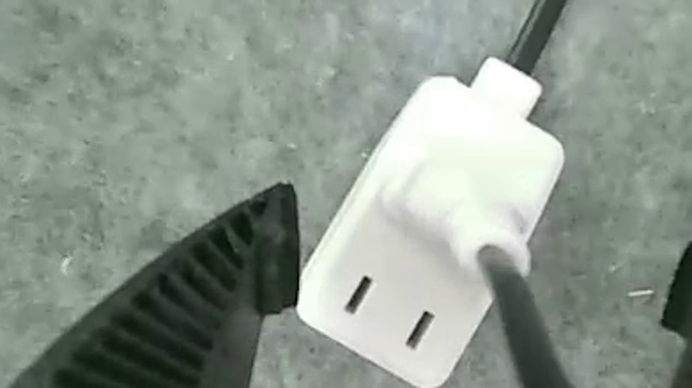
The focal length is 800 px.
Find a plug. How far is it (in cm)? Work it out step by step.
Pixel: (459, 178)
Endpoints: (363, 355), (529, 77)
Span in pixels = √((529 − 363)² + (355 − 77)²) = 324 px
Physical span ≈ 5.8 cm
Depth = focal length × physical span / span in pixels = 800 × 5.8 / 324 = 14.3 cm
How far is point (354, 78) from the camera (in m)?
0.155
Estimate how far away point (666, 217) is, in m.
0.157
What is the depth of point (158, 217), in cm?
15.6
